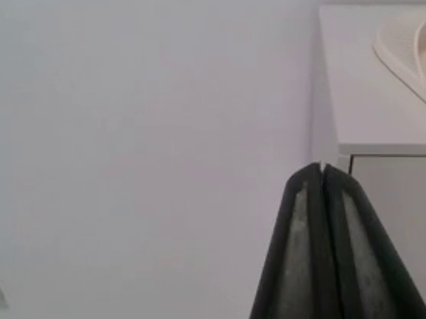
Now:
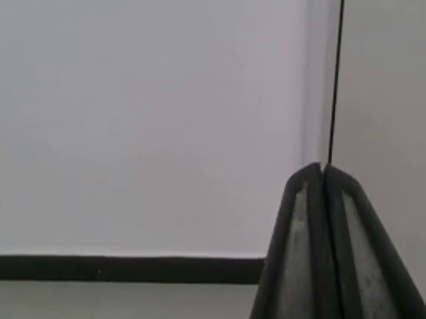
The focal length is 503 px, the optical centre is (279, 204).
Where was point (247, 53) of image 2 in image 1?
[249, 188]
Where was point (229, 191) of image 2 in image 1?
[231, 296]
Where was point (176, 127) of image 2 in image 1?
[180, 246]
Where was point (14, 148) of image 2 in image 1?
[24, 264]
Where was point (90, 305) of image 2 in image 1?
out of view
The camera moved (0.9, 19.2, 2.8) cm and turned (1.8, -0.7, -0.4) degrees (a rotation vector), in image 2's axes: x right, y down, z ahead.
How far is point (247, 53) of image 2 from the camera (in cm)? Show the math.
In image 1: (249, 188)
Lens distortion: small
Corrected for the turn = (249, 188) rotated by (-1.8, 0.7, 0.4) degrees = (255, 204)
Shift in y = 204 - 53 = 151 px
Pixels from centre = 204 - 204 = 0 px
Depth = (focal length · move down - pixels from centre · move ahead) / shift = (503 · 19.2 - 0 · 2.8) / 151 = (9657.6 - 0) / 151 = 9657.6 / 151 = 64.0 cm
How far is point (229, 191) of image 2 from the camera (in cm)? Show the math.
In image 1: (231, 296)
Lens distortion: small
Corrected for the turn = (231, 296) rotated by (-1.8, 0.7, 0.4) degrees = (236, 312)
Shift in y = 312 - 191 = 121 px
Pixels from centre = 312 - 204 = 108 px
Depth = (focal length · move down - pixels from centre · move ahead) / shift = (503 · 19.2 - 108 · 2.8) / 121 = (9657.6 - 302.4) / 121 = 9355.2 / 121 = 77.3 cm
